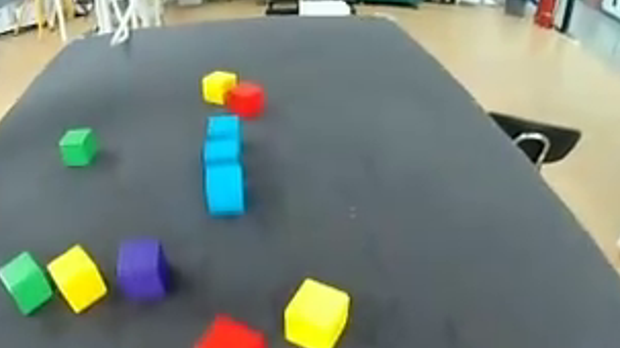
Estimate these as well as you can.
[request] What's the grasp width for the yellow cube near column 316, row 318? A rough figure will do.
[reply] 4 centimetres.
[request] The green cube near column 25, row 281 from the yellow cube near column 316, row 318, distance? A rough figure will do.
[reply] 21 centimetres.
